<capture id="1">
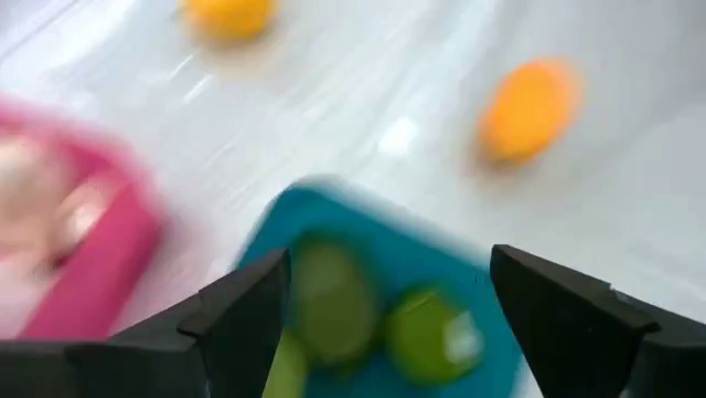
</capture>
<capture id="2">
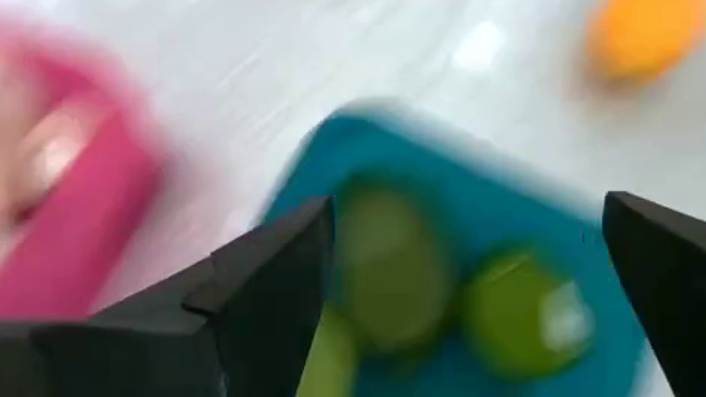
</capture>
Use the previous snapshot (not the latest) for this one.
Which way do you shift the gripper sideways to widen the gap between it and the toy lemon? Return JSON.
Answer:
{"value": "left"}
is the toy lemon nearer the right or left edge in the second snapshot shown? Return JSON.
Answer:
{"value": "right"}
